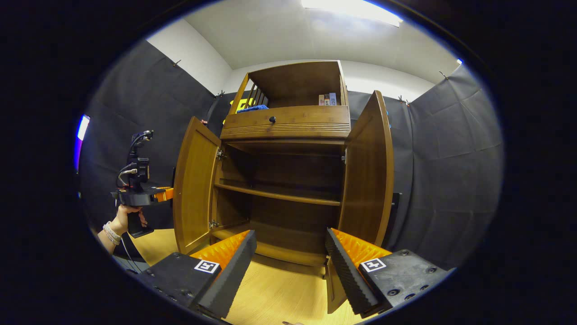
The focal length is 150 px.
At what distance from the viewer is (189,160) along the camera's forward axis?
16.43 inches

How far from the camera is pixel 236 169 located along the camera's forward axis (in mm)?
743

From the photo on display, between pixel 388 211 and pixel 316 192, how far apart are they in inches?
25.78

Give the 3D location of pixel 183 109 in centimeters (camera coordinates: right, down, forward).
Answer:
(-93.6, -56.1, 93.2)

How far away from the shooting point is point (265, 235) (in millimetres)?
741

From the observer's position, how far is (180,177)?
376 mm

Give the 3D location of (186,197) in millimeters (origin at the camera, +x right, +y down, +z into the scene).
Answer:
(-361, 128, 401)

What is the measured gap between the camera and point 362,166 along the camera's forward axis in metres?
0.260

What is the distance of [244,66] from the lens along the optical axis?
6.696ft

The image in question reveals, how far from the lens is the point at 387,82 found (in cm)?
135.6

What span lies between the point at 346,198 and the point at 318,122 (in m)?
0.309

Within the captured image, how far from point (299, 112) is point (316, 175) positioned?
423mm

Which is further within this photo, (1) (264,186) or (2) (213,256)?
(1) (264,186)

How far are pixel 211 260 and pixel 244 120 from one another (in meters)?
0.630

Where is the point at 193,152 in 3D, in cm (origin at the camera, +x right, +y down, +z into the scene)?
(-34.6, -5.4, 43.7)

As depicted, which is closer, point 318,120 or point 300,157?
point 318,120

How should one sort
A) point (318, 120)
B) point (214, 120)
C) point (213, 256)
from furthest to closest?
point (214, 120), point (318, 120), point (213, 256)

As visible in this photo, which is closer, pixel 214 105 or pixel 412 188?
pixel 412 188

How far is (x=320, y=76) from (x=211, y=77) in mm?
1949

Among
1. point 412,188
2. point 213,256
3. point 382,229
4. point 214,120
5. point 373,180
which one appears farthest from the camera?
point 214,120

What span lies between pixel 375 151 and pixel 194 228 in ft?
2.063

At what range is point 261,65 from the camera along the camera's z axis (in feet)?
6.393

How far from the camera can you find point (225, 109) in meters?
1.235
